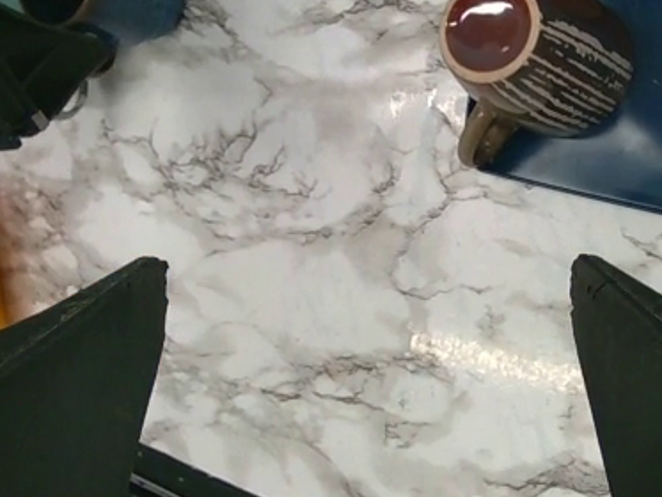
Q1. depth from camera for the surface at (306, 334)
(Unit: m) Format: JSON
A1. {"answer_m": 0.424}

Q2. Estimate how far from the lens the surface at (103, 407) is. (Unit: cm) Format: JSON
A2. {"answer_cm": 12.3}

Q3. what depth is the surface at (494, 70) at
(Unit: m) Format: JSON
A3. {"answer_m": 0.249}

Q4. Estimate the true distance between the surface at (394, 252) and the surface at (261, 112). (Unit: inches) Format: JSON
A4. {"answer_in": 5.0}

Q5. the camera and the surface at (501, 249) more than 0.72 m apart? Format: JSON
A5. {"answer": false}

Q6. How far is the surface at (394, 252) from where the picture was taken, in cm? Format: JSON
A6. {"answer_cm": 38.5}

